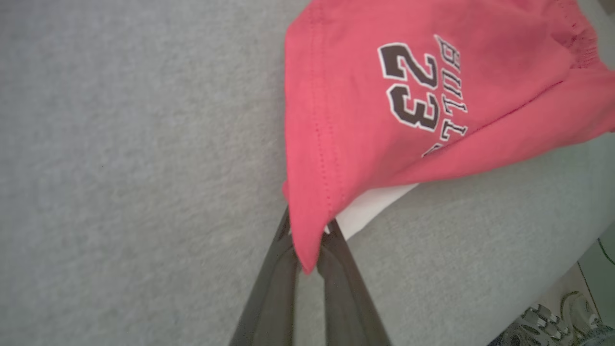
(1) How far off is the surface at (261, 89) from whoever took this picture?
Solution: 12.1 centimeters
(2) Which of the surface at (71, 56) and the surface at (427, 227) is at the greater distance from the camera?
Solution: the surface at (427, 227)
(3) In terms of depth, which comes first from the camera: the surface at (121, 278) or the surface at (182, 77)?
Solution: the surface at (121, 278)
